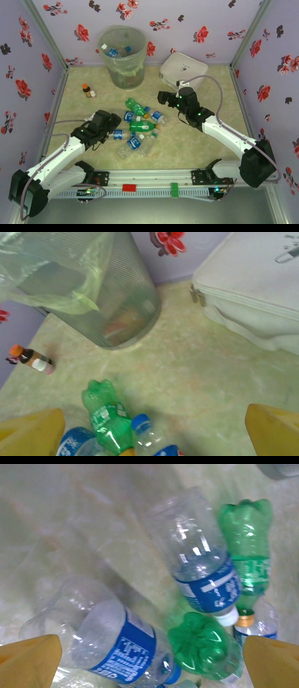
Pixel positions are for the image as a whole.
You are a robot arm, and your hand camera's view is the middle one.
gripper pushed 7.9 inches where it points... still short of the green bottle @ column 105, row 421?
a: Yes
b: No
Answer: b
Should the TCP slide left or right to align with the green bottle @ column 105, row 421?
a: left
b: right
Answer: a
